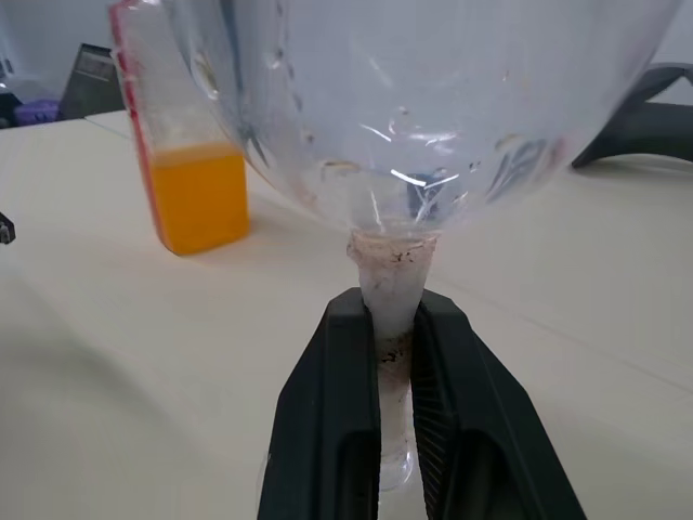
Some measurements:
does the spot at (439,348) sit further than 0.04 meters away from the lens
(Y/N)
Y.
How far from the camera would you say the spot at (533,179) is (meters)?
Around 0.07 meters.
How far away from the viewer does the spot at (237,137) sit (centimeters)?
Around 8 centimeters.
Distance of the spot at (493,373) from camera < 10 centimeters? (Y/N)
Y.
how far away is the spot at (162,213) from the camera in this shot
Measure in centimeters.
Around 25 centimeters.
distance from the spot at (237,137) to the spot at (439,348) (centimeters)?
Around 5 centimeters.
